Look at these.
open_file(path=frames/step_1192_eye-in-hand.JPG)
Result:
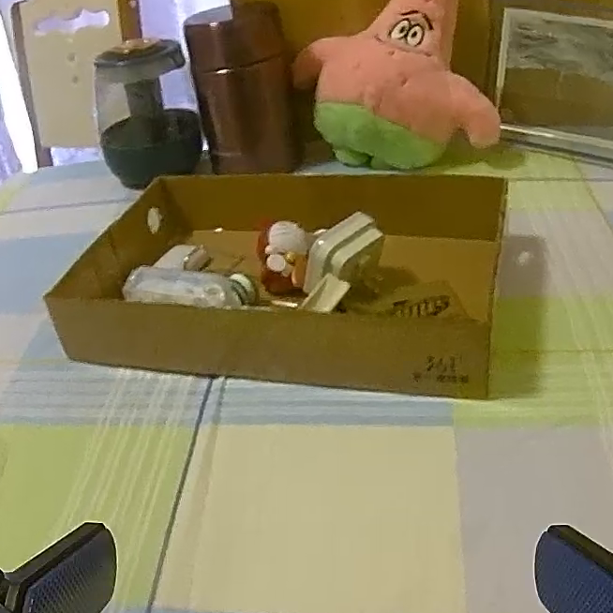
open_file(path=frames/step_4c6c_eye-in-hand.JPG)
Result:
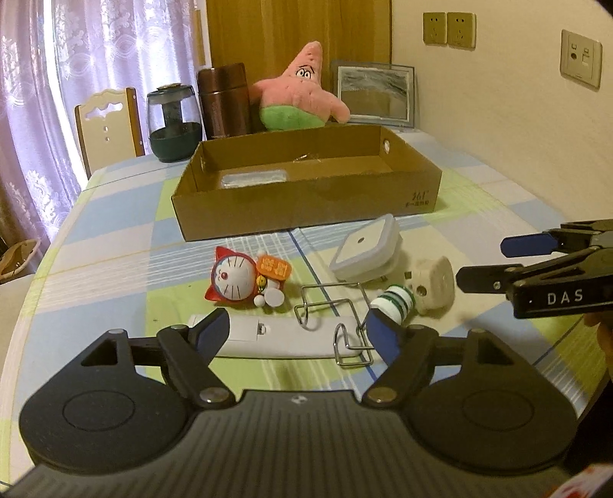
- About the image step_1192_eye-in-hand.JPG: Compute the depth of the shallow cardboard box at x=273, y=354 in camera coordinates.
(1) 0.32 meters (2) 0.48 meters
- 2
